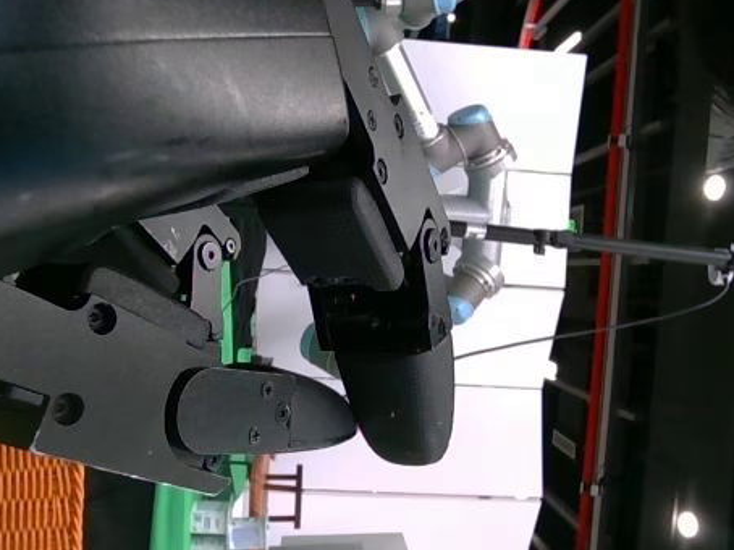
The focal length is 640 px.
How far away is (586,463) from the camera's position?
4.94 m

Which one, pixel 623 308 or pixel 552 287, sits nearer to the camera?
pixel 552 287

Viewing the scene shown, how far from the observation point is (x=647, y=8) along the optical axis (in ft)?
15.55

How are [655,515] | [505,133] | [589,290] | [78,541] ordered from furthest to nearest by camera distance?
[589,290] > [655,515] > [505,133] > [78,541]

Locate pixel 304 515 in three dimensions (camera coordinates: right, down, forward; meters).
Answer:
(-0.225, 0.867, 2.227)

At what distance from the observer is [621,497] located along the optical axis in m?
4.79

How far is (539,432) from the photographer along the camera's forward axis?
225.0 centimetres

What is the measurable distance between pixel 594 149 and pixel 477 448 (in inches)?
156.92

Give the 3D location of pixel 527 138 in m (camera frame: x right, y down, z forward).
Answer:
(0.542, -0.458, 2.168)

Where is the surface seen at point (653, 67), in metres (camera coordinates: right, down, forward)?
(2.113, -1.526, 4.745)

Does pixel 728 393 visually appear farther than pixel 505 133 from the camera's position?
Yes

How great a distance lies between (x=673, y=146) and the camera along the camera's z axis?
4163mm

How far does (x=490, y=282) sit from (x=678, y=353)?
271.9 cm

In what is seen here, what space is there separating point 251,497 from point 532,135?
5.174ft

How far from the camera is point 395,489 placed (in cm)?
224.2

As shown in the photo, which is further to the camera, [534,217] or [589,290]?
[589,290]

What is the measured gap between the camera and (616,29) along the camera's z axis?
529.1cm

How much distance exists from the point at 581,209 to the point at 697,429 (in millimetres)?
2416

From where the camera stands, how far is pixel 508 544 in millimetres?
2294

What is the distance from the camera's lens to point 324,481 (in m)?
2.22

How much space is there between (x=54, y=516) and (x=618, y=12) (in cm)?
574.2

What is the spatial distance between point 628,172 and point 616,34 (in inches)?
52.68

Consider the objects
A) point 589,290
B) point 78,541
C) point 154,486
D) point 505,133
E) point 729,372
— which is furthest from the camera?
point 589,290
